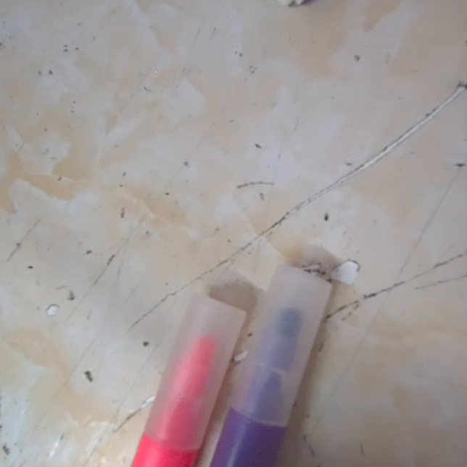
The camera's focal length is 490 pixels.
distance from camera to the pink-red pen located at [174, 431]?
Estimated at 12.1 centimetres.
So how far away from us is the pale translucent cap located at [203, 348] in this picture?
Close to 12.7 centimetres.
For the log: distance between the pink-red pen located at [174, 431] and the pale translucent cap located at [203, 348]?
About 2.1 centimetres.
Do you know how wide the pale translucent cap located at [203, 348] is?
Around 1.5 centimetres, I'd say.
